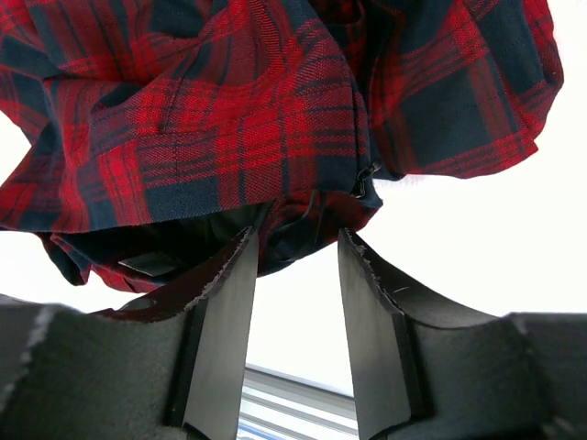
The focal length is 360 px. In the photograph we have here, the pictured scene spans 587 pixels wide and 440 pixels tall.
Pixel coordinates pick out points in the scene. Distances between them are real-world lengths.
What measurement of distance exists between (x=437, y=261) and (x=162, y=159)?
189mm

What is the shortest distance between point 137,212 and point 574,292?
252 mm

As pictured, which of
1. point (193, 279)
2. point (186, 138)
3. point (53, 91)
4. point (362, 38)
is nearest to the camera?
point (193, 279)

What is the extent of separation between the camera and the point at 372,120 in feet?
0.669

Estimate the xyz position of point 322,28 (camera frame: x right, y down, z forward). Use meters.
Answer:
(0.010, -0.077, 0.142)

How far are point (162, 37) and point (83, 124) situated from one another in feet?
0.258

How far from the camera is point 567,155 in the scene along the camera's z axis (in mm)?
196

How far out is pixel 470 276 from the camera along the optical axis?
0.241 metres

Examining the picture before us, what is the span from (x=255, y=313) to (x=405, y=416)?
0.297m

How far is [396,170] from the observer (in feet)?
0.719

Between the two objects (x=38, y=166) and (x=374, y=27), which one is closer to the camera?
(x=374, y=27)

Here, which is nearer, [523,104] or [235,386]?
[235,386]

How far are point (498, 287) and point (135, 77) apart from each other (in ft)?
0.941

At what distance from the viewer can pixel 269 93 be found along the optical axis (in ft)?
0.490

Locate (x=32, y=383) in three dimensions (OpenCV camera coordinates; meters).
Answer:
(-0.025, 0.015, 0.034)

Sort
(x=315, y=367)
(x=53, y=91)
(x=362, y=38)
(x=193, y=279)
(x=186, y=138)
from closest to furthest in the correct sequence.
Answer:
(x=193, y=279), (x=186, y=138), (x=362, y=38), (x=53, y=91), (x=315, y=367)

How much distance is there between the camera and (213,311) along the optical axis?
0.083 metres

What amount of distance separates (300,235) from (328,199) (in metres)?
0.023

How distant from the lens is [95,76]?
9.55 inches

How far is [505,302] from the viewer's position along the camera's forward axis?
23.4cm

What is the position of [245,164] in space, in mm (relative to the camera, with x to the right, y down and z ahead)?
(-21, -23, 144)

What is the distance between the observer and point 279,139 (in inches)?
5.45

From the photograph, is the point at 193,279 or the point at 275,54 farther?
the point at 275,54
